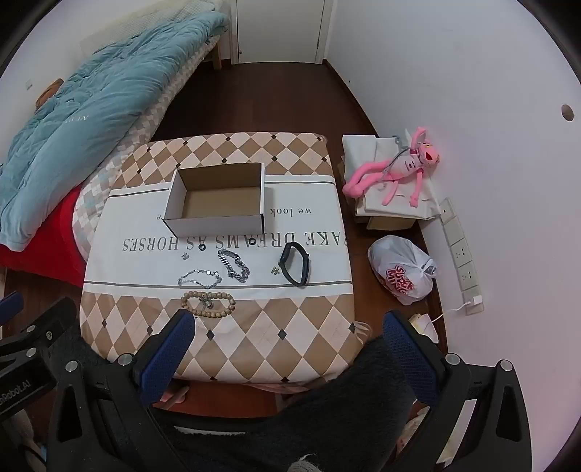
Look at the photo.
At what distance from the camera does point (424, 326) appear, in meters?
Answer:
0.669 meters.
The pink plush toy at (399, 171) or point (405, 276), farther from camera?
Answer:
The pink plush toy at (399, 171).
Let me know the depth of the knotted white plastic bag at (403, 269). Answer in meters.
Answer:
0.712 meters.
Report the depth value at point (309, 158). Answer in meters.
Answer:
0.513 meters.
